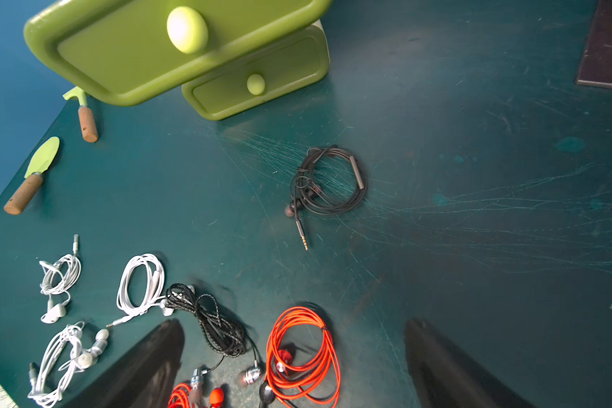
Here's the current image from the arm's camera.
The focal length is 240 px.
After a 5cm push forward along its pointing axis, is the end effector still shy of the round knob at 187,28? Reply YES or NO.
YES
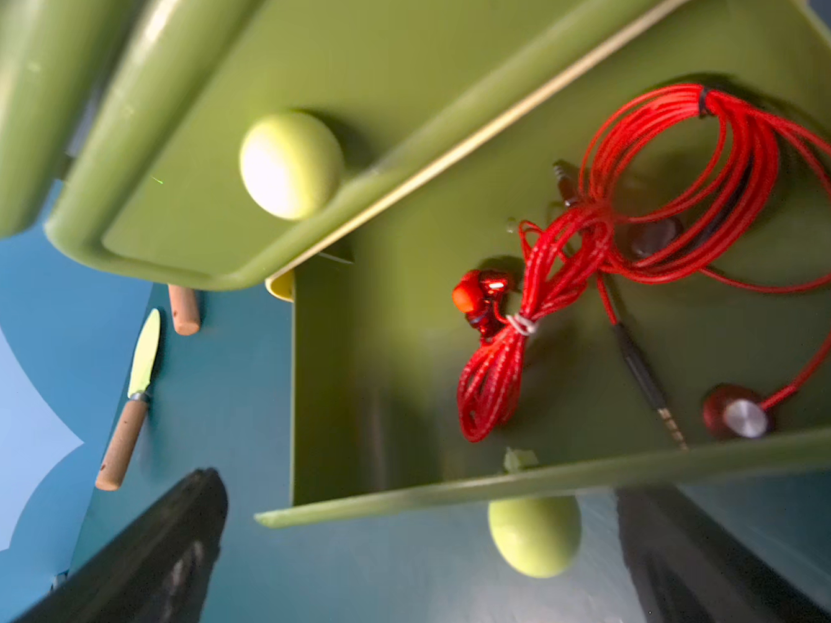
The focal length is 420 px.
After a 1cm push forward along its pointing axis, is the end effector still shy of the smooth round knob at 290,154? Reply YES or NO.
YES
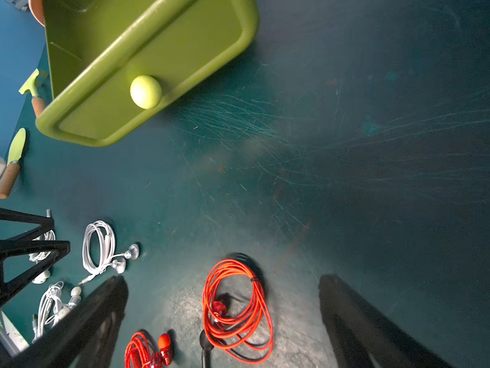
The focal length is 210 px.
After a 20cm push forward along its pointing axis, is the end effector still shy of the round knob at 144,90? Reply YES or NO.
NO
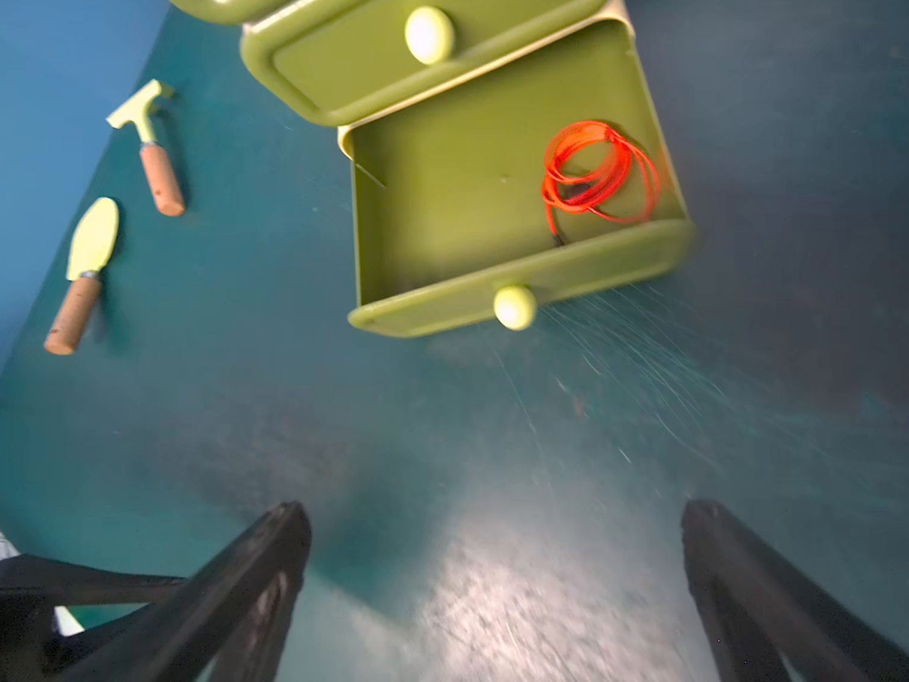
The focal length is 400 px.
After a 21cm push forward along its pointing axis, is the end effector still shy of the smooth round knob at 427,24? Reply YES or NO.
NO
